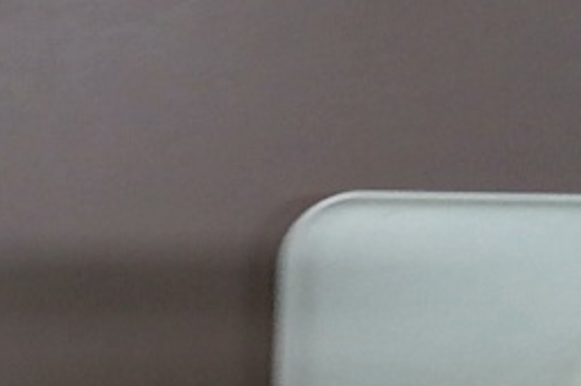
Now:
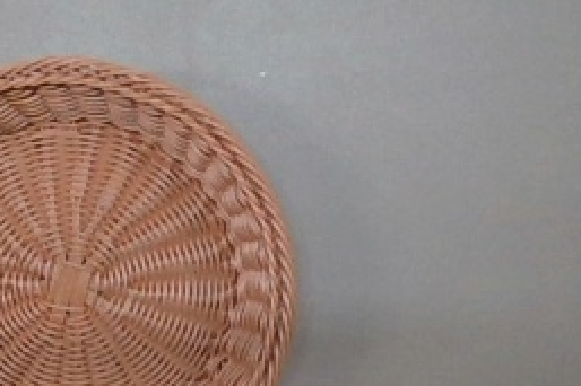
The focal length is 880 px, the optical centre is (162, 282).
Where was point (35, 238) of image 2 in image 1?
out of view
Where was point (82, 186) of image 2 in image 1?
out of view
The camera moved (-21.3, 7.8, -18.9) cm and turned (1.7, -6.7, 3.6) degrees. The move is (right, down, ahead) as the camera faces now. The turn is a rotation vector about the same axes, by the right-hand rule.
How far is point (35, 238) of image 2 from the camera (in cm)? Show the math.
Same point in image 1: out of view, so can't triangulate
Depth by eye ≈ 59.8 cm
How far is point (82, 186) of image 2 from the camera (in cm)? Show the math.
Same point in image 1: out of view, so can't triangulate
Depth by eye ≈ 59.0 cm
